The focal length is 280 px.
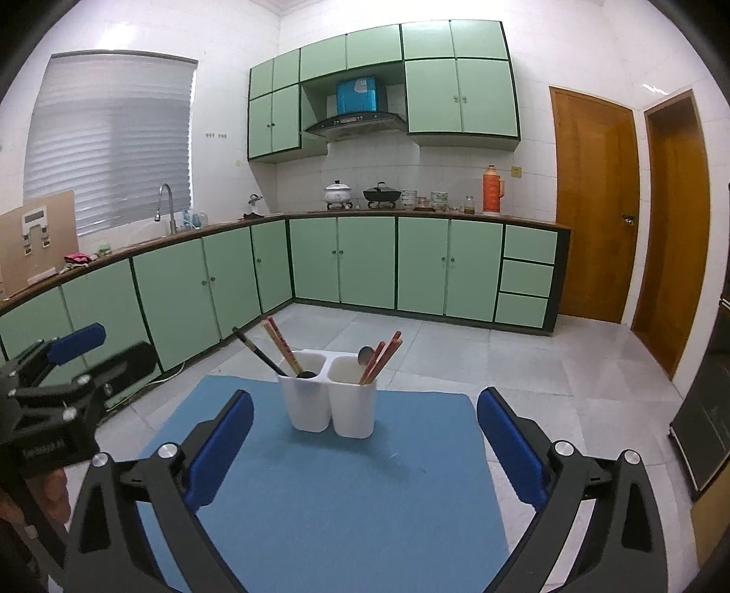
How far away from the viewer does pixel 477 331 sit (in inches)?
73.27

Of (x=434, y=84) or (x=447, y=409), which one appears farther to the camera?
(x=434, y=84)

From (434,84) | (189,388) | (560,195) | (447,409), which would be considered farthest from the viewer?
(560,195)

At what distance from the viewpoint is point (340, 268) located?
2182 mm

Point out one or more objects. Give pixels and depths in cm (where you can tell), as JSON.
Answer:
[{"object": "metal spoon", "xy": [365, 355]}, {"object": "dark utensil", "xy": [260, 354], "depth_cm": 36.5}, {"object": "blue mat", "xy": [329, 497], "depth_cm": 31.6}]

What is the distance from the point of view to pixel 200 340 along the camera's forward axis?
60.34 inches

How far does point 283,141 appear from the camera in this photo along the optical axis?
2046 millimetres

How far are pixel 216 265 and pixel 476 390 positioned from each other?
167.3 cm

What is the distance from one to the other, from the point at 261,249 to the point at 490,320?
176.6 cm

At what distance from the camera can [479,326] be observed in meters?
1.908

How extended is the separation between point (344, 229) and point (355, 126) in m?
0.860

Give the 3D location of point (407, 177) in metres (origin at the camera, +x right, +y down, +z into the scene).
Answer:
(0.368, -1.157, 2.228)

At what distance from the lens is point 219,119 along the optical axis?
179.6 cm

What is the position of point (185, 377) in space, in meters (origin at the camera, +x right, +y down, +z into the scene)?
(-1.053, 0.389, 1.369)

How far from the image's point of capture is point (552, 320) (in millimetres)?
1658

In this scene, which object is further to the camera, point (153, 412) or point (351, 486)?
point (153, 412)

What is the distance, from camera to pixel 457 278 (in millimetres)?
1848

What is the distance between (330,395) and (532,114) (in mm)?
2539
